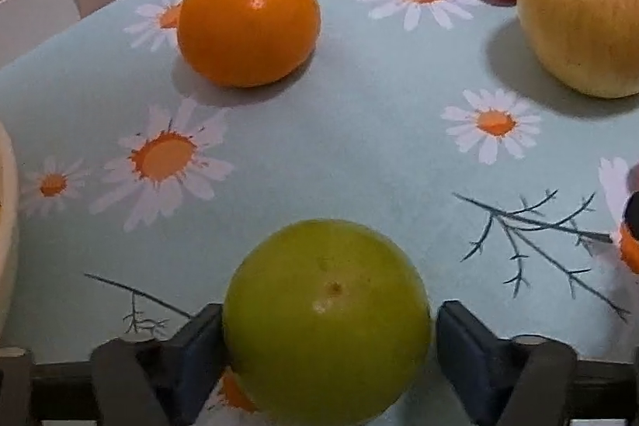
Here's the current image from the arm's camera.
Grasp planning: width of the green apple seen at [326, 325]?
roughly 4.8 cm
